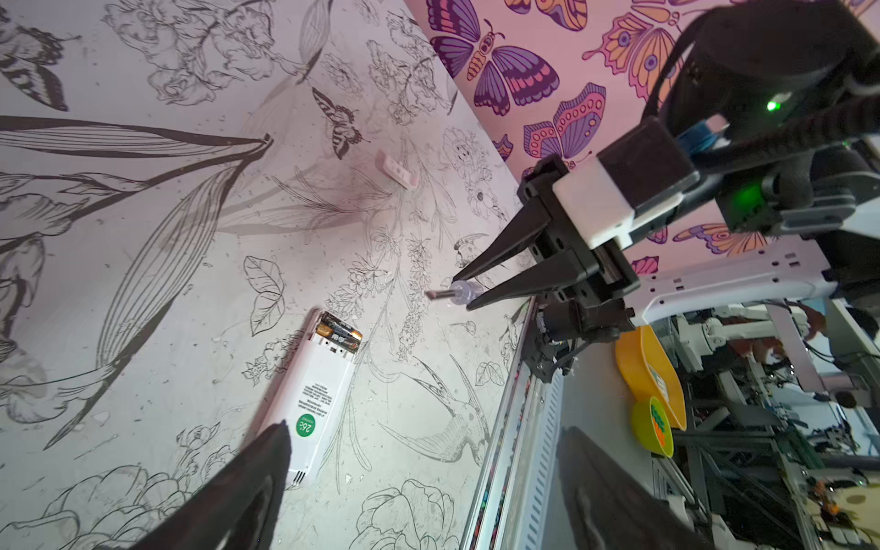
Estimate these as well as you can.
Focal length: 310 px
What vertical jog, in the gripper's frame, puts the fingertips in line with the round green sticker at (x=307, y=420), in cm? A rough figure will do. down by 13 centimeters
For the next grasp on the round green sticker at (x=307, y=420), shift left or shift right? left
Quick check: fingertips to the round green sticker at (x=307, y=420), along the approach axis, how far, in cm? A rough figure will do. roughly 11 centimeters
